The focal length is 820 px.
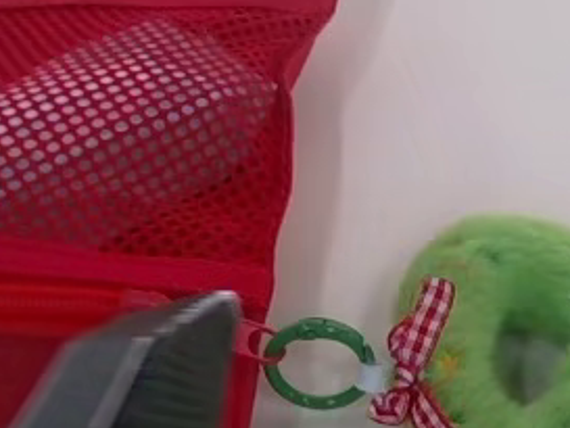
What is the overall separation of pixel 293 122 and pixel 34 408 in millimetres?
159

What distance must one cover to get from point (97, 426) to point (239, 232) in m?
0.120

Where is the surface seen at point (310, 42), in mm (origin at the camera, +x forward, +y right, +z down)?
(230, 8, -47)

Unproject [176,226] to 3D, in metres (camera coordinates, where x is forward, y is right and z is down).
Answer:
(0.187, -0.024, 0.003)

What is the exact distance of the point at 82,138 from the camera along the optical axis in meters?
0.195

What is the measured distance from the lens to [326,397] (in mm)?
159

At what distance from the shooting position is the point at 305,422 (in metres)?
0.156

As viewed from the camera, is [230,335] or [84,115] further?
[84,115]

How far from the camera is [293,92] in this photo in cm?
23.1

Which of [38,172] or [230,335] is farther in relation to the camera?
[38,172]

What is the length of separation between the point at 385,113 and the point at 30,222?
92 mm

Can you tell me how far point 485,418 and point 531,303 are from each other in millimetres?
29

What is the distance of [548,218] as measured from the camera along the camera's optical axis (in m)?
0.178

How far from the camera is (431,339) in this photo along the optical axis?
5.91 inches

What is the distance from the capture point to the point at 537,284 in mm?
158

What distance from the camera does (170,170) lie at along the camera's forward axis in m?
0.194

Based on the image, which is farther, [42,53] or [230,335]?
[42,53]

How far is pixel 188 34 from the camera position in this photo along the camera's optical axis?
22.6cm

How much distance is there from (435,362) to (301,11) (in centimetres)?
12.4

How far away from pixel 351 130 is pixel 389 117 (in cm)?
1.1

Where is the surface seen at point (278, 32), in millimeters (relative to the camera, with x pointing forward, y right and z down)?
(230, -1, -50)
